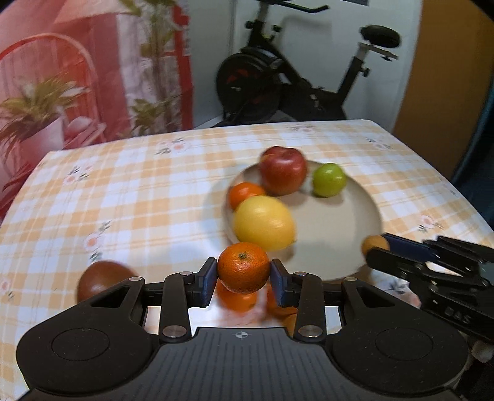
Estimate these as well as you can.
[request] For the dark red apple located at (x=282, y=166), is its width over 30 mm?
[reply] Yes.
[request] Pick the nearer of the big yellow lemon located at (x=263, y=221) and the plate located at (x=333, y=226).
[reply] The big yellow lemon is nearer the lens.
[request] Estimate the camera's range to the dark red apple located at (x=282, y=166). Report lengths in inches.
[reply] The dark red apple located at (x=282, y=166) sits about 10.3 in away.
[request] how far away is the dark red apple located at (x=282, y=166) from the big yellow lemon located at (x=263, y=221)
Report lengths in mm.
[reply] Around 85 mm, point to point.
